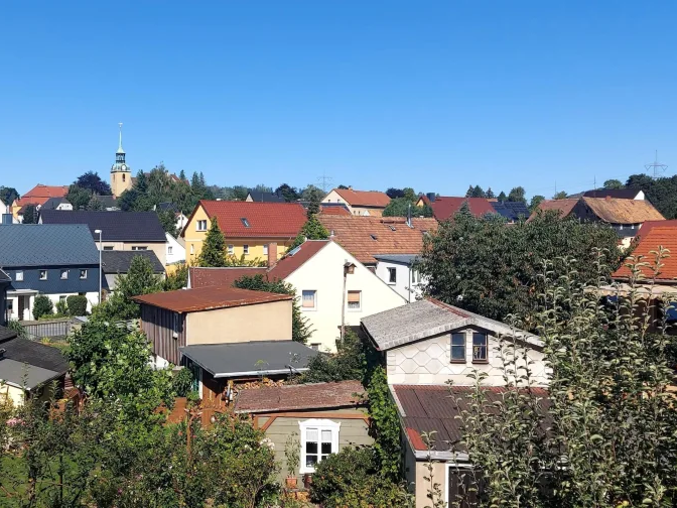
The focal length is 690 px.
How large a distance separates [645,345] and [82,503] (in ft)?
24.0

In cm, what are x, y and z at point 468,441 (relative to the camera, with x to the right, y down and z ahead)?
(104, 150, 553)

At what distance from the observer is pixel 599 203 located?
65044 mm

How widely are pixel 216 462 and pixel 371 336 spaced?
250 inches

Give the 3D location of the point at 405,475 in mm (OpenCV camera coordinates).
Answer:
(1230, 4057, 12705)

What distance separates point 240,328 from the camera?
2383 cm

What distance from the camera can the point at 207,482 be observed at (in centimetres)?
994

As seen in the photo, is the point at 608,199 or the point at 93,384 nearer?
the point at 93,384

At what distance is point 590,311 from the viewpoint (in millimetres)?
5789

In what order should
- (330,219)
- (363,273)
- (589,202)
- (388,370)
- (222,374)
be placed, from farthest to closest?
1. (589,202)
2. (330,219)
3. (363,273)
4. (222,374)
5. (388,370)

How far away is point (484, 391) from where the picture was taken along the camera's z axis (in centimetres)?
639

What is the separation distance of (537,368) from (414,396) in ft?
9.28

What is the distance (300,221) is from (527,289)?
1289 inches

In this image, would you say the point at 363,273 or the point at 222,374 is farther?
the point at 363,273

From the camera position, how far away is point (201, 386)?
21082mm

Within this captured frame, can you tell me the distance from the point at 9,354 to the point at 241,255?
28.7 meters

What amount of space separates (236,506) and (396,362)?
5.36 m

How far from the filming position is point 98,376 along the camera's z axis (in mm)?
20198

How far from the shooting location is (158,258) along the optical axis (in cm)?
6062

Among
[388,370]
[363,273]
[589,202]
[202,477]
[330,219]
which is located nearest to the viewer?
[202,477]

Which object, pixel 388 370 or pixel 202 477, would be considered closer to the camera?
pixel 202 477

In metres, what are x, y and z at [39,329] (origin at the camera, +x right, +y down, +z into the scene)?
(-15.91, 4.00, 37.28)

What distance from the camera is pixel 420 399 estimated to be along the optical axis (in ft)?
45.3
